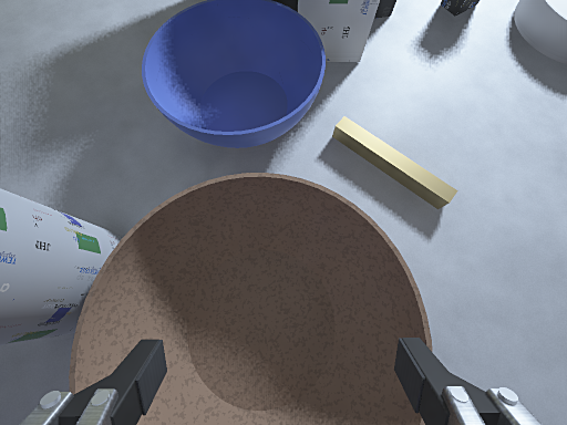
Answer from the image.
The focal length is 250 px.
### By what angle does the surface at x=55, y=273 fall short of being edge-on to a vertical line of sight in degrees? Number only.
0

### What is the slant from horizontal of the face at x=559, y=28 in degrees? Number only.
87

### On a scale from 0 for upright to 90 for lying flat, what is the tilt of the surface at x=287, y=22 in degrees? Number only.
11

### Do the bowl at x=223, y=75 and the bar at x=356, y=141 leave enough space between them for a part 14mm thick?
Yes.

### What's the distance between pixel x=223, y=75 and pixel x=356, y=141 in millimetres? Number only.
143

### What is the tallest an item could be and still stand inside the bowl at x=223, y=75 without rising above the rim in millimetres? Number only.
49

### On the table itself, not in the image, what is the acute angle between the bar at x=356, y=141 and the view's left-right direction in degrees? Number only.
40

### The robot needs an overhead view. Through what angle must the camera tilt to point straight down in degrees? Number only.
19

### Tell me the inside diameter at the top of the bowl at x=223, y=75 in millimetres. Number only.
130

